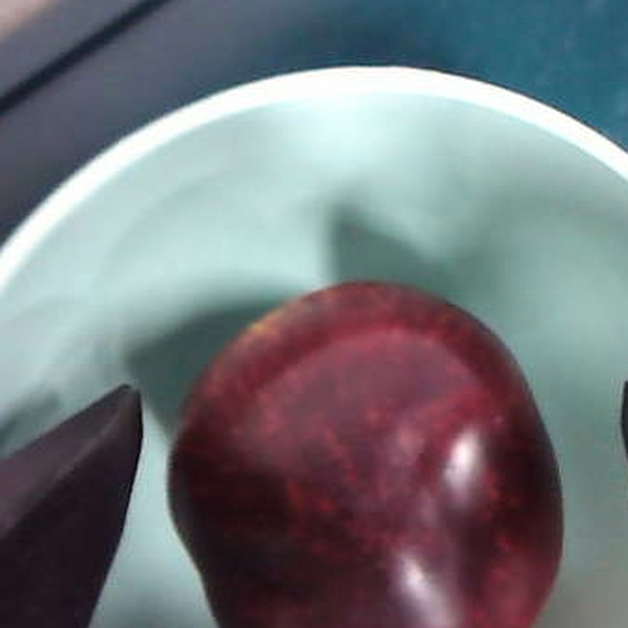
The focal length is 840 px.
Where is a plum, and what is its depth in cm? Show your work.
Position in the image: (370, 469)
Edges: (171, 464), (554, 464)
Size in pixels = 554 - 171 = 383 px
True size ≈ 5.4 cm
Depth = focal length * true size / size in pixels = 840 * 5.4 / 383 = 11.8 cm
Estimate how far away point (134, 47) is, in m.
0.173
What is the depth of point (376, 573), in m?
0.104
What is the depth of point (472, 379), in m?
0.118
